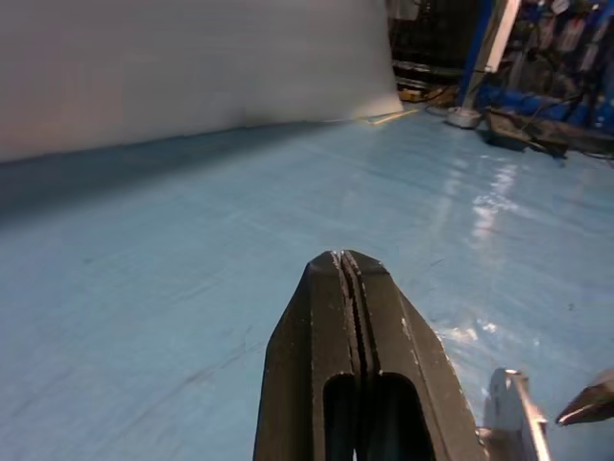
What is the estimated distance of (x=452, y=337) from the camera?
11.01 inches

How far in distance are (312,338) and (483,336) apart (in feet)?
0.86

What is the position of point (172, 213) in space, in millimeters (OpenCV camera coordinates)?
(-144, -22, 398)

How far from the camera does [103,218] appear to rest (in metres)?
0.38

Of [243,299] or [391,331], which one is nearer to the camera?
[391,331]

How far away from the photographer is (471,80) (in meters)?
0.96

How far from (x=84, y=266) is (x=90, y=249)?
0.03 metres

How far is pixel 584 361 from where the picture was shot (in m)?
0.27

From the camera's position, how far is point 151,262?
0.32 metres

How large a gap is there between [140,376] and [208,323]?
58 mm

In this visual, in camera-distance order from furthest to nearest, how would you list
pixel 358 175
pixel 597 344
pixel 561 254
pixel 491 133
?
1. pixel 491 133
2. pixel 358 175
3. pixel 561 254
4. pixel 597 344

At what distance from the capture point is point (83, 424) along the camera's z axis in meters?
0.19

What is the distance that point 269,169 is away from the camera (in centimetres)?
54.4

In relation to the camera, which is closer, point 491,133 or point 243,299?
point 243,299

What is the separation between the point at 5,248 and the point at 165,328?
0.587ft

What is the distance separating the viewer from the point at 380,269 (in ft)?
0.28

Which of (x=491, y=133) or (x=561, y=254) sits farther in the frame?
(x=491, y=133)

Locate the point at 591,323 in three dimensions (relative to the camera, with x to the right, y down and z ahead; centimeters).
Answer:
(24.2, 7.6, 31.5)

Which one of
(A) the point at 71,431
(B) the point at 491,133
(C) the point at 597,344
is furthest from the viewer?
(B) the point at 491,133

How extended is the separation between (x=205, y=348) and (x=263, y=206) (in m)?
0.22

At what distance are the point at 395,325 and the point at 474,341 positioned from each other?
0.24m

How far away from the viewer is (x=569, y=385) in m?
0.25

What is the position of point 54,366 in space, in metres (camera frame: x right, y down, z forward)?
(-0.150, 0.078, 0.220)
